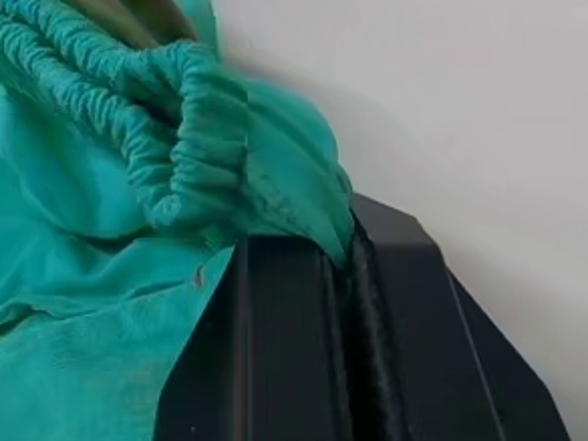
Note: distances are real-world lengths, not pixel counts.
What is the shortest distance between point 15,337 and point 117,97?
0.050 m

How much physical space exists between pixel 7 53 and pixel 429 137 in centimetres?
9.8

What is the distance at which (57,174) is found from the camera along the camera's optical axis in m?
0.121

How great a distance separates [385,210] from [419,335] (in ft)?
0.052

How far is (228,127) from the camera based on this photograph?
0.079 m

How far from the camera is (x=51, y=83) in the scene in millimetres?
90

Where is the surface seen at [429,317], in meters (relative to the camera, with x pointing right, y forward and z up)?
(0.012, 0.070, -0.008)

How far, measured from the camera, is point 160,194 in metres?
0.081

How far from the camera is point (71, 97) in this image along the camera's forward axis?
88 mm

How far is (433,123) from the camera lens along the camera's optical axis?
17.3cm

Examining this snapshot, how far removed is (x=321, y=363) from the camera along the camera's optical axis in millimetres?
67

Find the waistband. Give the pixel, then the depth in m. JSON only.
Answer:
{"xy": [186, 133], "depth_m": 0.078}

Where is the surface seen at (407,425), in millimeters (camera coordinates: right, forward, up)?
(9, 64, -16)

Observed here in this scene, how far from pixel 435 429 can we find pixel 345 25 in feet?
0.478

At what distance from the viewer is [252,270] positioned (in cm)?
7.2
